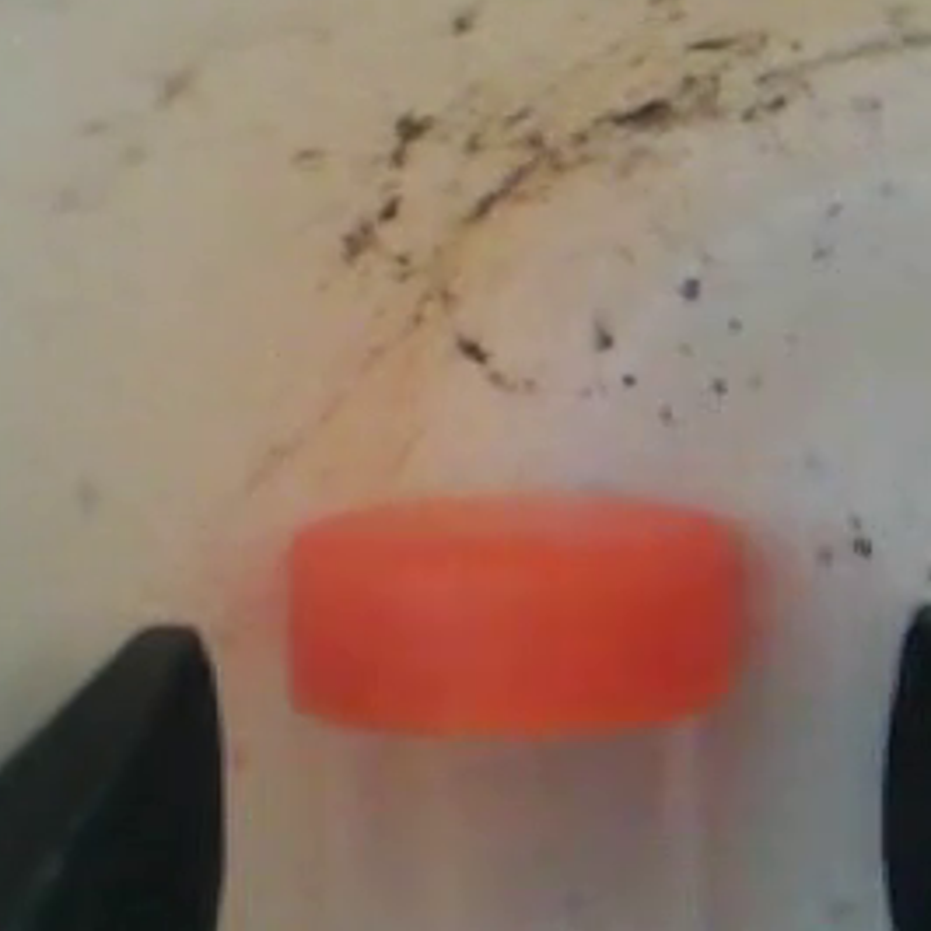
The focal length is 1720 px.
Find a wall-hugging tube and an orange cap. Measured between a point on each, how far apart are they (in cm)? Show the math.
Wall-hugging tube: at (509, 663), depth ≈ 11.0 cm
Orange cap: at (446, 617), depth ≈ 11.1 cm
Offset in the image plane ≈ 0.5 cm
Depth offset = 11.1 - 11.0 = 0.1 cm
Distance = √(offset in the image plane² + depth offset²) = √(0.5² + 0.1²) = 0.5 cm
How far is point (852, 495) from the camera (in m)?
0.120
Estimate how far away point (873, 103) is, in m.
0.122
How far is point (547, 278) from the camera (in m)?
0.129
